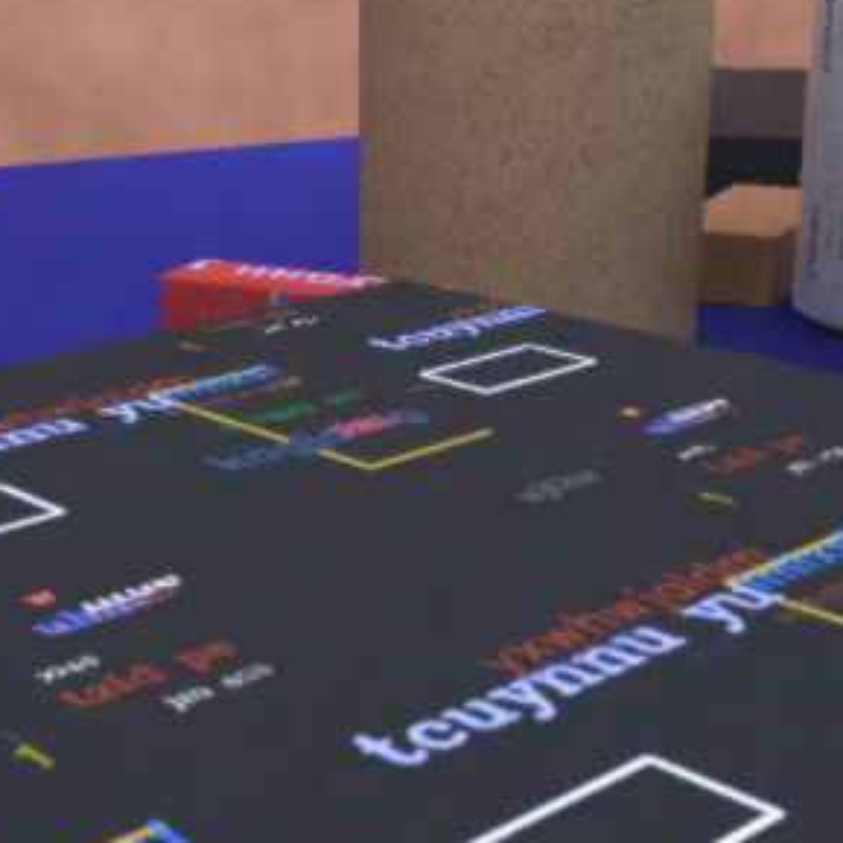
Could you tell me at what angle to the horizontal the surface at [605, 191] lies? 90 deg
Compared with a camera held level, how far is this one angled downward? 17 deg
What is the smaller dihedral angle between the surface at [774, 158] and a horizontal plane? 90 deg
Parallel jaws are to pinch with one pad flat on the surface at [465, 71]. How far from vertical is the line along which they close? 90 deg
